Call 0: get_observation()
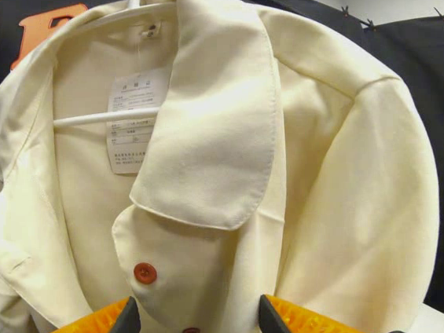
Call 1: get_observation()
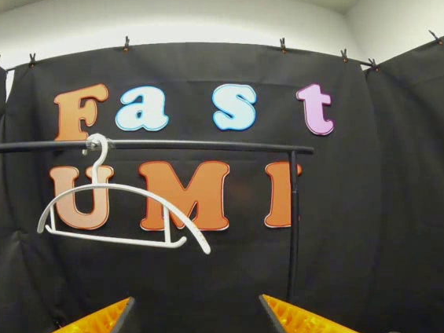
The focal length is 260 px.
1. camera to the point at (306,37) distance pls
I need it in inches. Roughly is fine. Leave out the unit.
54
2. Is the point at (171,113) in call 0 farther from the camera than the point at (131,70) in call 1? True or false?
False
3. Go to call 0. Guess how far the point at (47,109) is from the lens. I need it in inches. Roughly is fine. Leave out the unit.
6
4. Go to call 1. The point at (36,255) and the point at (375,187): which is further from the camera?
point at (375,187)
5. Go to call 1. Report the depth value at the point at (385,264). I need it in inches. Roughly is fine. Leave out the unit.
41
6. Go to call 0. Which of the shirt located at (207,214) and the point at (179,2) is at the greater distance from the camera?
point at (179,2)
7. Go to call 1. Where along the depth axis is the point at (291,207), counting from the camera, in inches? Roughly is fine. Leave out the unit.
22
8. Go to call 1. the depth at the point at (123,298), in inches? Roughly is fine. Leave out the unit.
38
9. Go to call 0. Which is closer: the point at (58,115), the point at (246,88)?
point at (246,88)
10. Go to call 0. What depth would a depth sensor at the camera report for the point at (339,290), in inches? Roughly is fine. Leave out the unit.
5
